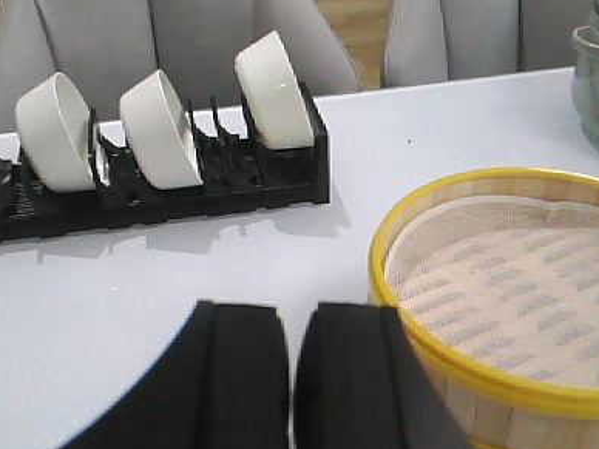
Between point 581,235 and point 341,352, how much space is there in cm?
48.0

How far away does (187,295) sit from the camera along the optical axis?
2.092 ft

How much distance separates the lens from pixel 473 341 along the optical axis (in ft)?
1.503

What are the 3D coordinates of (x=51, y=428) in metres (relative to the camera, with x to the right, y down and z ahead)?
(-0.170, 0.139, 0.528)

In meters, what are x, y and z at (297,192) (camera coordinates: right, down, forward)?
(-0.002, -0.031, 0.731)

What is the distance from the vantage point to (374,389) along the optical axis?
92 millimetres

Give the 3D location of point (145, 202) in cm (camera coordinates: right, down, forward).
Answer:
(-14.4, -2.0, 70.8)

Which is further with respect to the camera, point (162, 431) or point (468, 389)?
point (468, 389)

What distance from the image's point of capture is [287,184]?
2.397ft

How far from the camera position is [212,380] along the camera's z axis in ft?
0.301

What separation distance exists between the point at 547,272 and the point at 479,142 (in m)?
0.343

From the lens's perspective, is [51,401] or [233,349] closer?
[233,349]

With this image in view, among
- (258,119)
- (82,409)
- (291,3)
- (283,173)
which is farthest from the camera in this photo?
(291,3)

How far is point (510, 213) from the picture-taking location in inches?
21.79

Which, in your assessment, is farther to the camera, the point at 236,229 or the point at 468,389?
the point at 236,229

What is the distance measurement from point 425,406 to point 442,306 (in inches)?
15.88

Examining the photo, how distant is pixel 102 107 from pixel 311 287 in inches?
19.36

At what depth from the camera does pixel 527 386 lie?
38.1cm

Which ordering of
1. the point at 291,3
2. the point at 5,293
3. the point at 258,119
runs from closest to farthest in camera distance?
the point at 5,293 → the point at 258,119 → the point at 291,3

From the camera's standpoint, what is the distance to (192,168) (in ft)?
2.270

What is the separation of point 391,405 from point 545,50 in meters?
1.126

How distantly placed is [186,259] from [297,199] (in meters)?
0.128

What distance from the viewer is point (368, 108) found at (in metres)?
0.901
